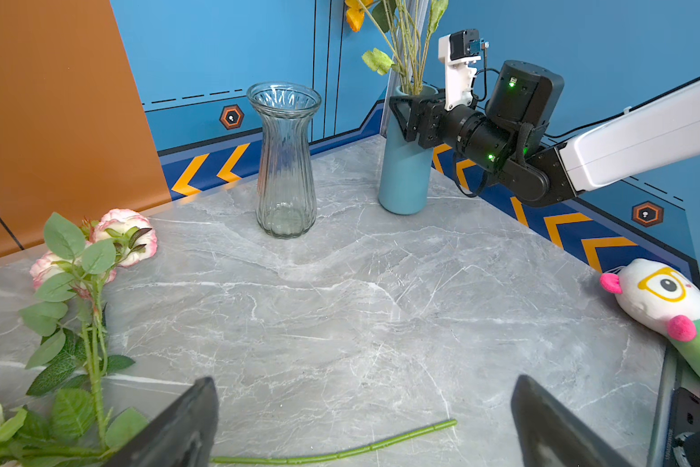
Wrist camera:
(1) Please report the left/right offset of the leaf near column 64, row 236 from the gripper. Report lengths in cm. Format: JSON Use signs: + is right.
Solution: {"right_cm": -35.0}
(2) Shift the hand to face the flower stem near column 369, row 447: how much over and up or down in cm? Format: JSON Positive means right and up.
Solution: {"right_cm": 0.6, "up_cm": -25.4}
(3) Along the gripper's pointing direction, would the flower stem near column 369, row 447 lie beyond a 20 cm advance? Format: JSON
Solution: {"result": false}
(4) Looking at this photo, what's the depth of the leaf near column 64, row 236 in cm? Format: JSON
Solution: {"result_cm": 35.3}
